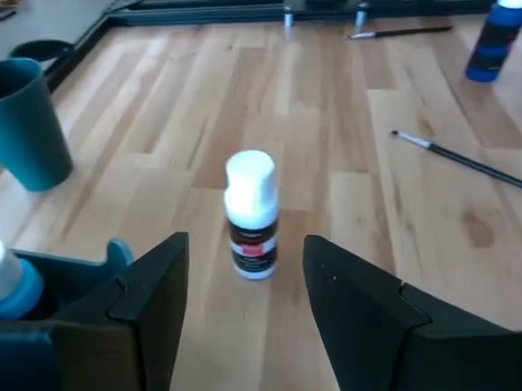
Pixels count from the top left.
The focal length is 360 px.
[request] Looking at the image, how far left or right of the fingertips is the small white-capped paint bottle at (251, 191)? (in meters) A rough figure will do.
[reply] right 0.01 meters
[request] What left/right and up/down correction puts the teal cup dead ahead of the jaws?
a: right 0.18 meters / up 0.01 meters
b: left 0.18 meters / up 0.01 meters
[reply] b
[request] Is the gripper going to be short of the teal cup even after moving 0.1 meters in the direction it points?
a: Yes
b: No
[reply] a
